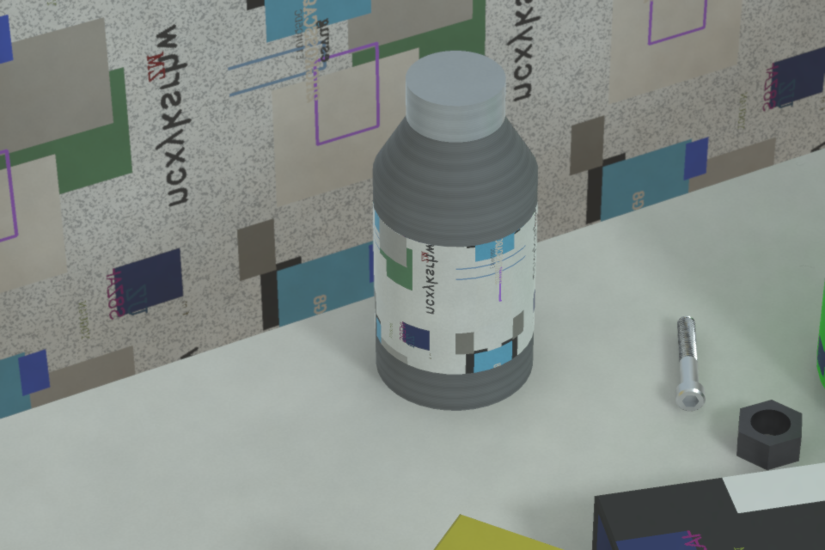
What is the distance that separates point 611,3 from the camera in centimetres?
130.4

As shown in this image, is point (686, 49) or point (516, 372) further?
point (686, 49)

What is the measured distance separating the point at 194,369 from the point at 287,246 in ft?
1.358

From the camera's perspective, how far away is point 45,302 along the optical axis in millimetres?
1238

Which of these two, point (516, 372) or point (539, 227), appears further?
point (539, 227)

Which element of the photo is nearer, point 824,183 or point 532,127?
point 824,183

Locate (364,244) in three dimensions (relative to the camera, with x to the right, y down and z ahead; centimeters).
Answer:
(-2.3, -1.5, 131.3)

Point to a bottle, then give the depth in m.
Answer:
(455, 240), 0.820 m

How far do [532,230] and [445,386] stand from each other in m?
0.058

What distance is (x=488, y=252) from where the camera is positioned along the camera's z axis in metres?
0.825

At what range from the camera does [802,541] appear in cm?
77.3

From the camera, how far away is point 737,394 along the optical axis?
0.866 metres

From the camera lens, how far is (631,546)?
2.532 ft

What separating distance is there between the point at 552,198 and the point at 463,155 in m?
0.546

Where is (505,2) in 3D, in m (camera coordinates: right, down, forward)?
(0.043, -0.127, 1.271)

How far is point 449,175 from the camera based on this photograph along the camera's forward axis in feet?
2.669

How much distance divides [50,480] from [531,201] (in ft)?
0.559

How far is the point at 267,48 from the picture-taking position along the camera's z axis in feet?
3.999
